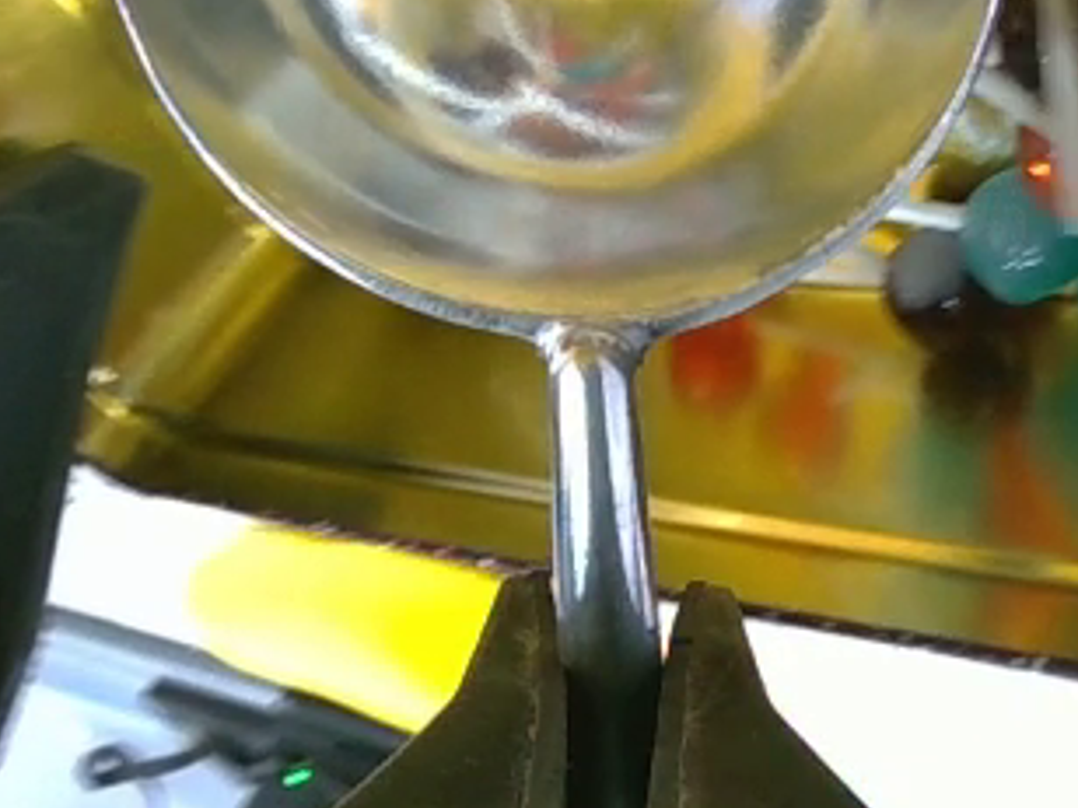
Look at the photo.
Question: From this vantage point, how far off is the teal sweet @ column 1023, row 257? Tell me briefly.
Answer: The teal sweet @ column 1023, row 257 sits 5.4 in from the camera.

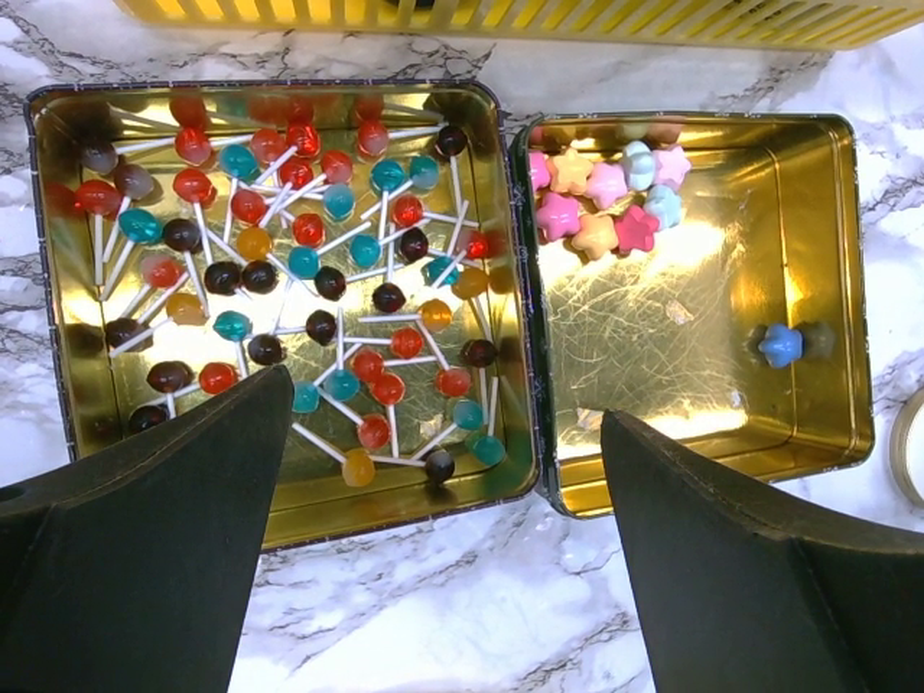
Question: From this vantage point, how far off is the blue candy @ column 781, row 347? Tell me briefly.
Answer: The blue candy @ column 781, row 347 sits 12.0 in from the camera.

